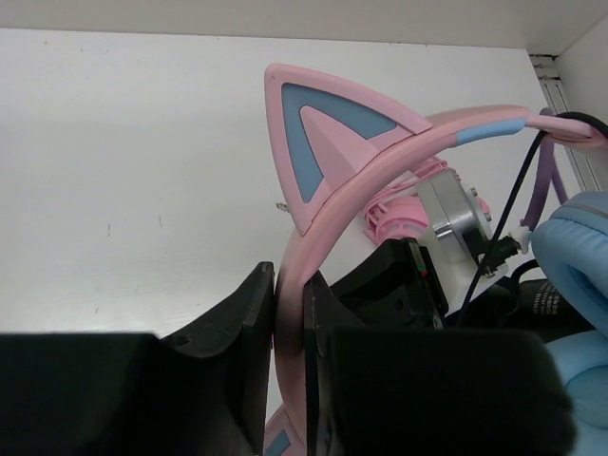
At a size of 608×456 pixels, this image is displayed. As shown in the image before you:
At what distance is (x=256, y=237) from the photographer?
523 mm

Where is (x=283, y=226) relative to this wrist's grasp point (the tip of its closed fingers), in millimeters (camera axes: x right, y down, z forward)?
(-23, -24, 386)

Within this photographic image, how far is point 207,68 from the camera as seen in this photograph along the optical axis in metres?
0.59

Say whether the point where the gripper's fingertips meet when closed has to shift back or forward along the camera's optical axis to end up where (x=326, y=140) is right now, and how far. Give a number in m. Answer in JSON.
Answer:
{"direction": "back", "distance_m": 0.037}

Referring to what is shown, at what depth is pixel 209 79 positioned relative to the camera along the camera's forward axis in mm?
582

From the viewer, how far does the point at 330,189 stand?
117 mm

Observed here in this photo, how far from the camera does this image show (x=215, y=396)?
0.06 metres

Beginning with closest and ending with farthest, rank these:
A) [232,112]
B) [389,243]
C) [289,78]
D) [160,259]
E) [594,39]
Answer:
1. [289,78]
2. [389,243]
3. [160,259]
4. [232,112]
5. [594,39]

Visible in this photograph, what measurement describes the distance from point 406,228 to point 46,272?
0.45m

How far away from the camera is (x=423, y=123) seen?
108 mm

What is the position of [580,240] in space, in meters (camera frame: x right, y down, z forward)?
(0.118, 0.004, 0.157)

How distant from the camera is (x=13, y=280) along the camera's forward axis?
1.454 feet

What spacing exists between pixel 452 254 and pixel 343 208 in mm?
120

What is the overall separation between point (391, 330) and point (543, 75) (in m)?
0.94

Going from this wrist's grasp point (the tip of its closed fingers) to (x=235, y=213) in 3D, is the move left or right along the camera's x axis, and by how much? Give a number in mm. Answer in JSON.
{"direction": "left", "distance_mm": 91}

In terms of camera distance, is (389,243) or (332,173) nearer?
(332,173)

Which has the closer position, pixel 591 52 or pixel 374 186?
pixel 374 186

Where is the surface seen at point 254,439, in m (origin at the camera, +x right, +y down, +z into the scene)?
(-0.014, 0.059, 0.104)

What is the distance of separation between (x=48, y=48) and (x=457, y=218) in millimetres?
626

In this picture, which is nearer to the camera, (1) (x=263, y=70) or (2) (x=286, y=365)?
(2) (x=286, y=365)

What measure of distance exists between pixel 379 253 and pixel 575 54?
0.82 meters

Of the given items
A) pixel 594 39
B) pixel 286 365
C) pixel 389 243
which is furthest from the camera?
pixel 594 39

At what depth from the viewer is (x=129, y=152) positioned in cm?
52.0

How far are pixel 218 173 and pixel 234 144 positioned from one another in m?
0.05

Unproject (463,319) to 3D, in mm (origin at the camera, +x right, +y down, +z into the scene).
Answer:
(101, 56, 236)

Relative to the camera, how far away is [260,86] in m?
0.60

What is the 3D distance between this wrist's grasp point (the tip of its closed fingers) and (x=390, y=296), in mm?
110
